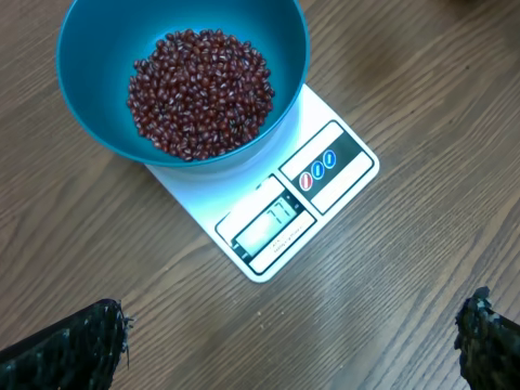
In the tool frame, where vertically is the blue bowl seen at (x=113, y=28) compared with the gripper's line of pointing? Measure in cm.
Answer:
7.0 cm up
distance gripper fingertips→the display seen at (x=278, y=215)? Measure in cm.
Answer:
approx. 20.3 cm
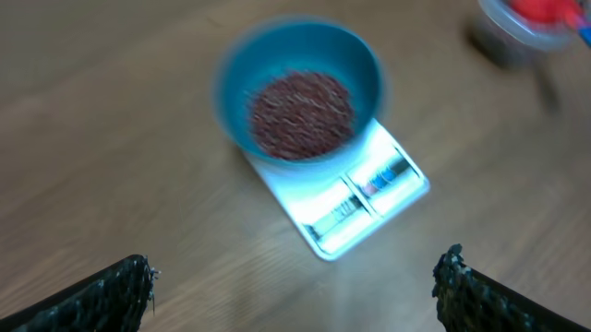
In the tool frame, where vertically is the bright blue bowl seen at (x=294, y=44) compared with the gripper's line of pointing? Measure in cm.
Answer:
4.7 cm up
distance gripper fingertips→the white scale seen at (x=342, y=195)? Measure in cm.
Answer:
approx. 24.7 cm
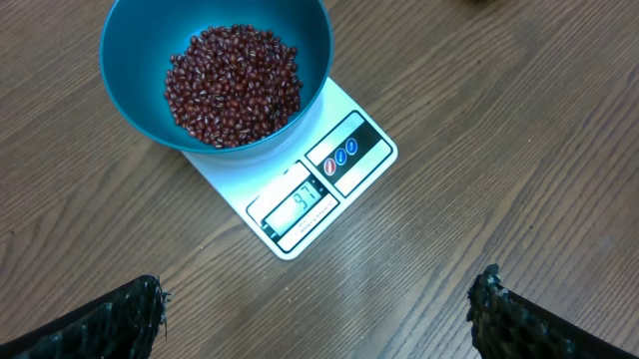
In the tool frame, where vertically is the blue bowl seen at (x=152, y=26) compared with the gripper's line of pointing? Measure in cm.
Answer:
7.0 cm up
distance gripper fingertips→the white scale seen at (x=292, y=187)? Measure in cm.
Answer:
approx. 20.5 cm
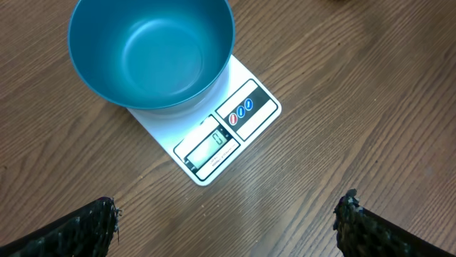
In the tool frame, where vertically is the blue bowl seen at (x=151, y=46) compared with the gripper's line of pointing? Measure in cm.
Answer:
3.7 cm up
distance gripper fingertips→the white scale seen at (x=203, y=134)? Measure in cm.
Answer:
approx. 20.5 cm
